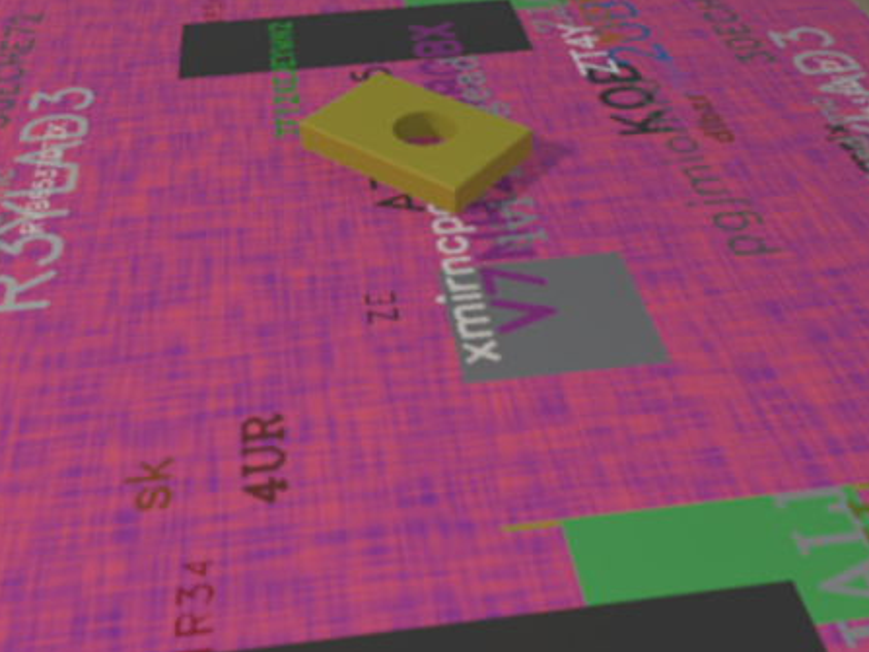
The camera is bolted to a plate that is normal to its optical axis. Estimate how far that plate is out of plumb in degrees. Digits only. 43
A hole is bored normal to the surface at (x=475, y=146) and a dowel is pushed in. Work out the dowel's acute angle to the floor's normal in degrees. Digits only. 0
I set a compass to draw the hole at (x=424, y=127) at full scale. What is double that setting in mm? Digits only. 22
